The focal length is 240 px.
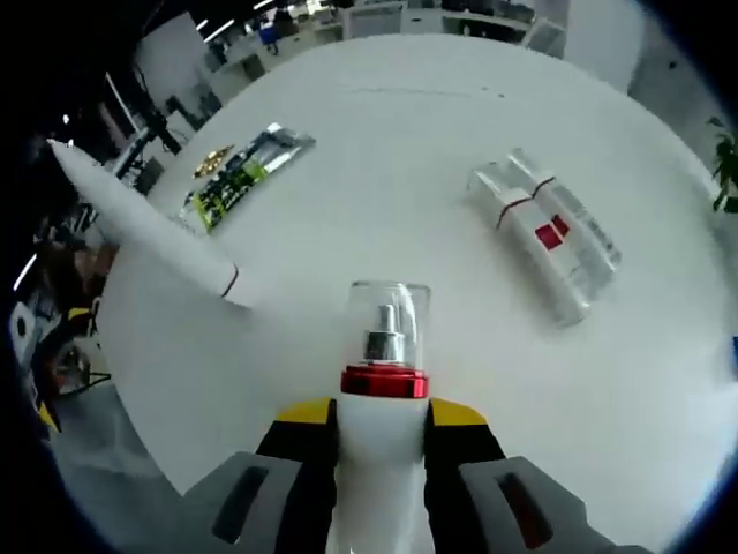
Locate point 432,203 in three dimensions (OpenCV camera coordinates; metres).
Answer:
(0.037, -0.064, 0.174)

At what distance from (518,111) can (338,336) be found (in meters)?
0.328

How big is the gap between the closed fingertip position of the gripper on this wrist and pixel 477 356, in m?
0.047

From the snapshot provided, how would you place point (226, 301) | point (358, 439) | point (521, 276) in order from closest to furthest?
point (358, 439) → point (521, 276) → point (226, 301)

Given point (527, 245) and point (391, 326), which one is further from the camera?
point (527, 245)

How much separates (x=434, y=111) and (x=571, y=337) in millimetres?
266

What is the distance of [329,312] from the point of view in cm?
15.7

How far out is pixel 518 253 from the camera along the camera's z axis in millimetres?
149

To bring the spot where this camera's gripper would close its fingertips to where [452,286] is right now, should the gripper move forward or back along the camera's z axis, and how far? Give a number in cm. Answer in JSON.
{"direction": "forward", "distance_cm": 2.1}

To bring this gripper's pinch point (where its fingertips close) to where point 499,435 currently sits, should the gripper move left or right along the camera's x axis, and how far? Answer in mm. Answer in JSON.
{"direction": "right", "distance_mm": 57}

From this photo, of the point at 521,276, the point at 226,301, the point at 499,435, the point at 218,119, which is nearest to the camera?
the point at 499,435

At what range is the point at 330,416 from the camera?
0.085m

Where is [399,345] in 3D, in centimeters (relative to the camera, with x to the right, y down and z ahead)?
(0.6, 2.3, 9.5)

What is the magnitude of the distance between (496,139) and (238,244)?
273 mm

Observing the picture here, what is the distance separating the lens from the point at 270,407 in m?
0.138

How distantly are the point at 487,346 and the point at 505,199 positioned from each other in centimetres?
9.3

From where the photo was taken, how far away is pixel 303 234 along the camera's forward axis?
0.184 metres

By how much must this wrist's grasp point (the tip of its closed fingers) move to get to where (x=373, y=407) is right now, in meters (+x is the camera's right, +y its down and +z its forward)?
(-0.015, -0.011, -0.046)

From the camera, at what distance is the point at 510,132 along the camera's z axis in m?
0.196

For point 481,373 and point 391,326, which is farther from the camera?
point 481,373

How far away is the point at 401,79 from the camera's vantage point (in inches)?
10.84

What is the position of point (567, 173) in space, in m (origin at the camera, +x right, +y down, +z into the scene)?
(0.180, -0.112, 0.167)

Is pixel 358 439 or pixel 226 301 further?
pixel 226 301

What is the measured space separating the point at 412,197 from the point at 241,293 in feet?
0.478

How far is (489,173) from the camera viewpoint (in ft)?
0.497

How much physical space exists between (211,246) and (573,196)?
0.246 m

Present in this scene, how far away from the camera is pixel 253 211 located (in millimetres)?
208
